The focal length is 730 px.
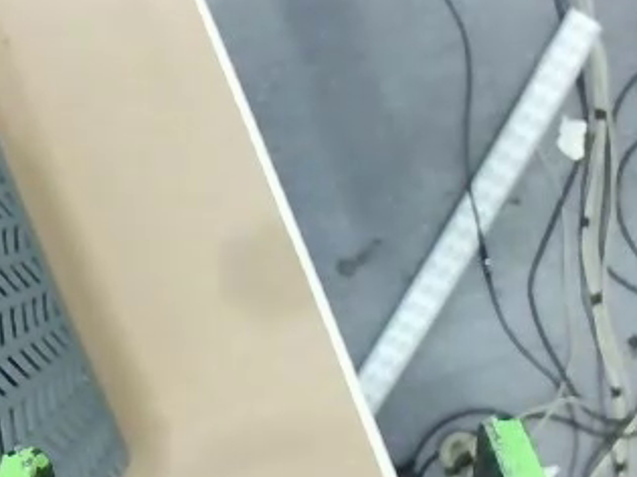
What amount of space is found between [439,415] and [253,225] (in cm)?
101.3

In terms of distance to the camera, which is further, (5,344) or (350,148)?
(350,148)

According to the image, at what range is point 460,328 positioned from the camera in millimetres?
1251

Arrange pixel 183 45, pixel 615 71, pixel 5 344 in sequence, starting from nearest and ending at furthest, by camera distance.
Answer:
1. pixel 5 344
2. pixel 183 45
3. pixel 615 71

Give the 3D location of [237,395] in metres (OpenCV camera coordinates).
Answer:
(-0.038, 0.074, 0.345)

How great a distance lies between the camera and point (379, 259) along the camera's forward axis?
1.243 metres

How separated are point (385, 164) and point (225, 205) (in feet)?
2.980

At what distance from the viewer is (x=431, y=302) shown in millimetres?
1247

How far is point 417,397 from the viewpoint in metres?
1.268

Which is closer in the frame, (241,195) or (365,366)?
(241,195)

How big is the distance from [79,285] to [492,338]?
1.009m

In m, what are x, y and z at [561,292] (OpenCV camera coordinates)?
(0.421, 0.088, 1.235)

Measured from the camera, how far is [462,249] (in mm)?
1233

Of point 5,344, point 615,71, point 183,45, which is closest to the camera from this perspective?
point 5,344

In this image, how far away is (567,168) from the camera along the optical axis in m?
1.213

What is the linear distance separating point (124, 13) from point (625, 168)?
1078 millimetres

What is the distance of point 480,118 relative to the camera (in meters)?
1.211

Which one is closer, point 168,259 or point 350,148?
point 168,259

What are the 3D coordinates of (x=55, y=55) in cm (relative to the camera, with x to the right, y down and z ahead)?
(-12.4, -8.9, 33.2)

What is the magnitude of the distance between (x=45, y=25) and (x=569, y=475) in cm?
123.4

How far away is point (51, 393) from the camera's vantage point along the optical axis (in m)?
0.290

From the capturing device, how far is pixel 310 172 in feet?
4.036

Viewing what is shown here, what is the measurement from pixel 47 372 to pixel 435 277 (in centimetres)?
99.7
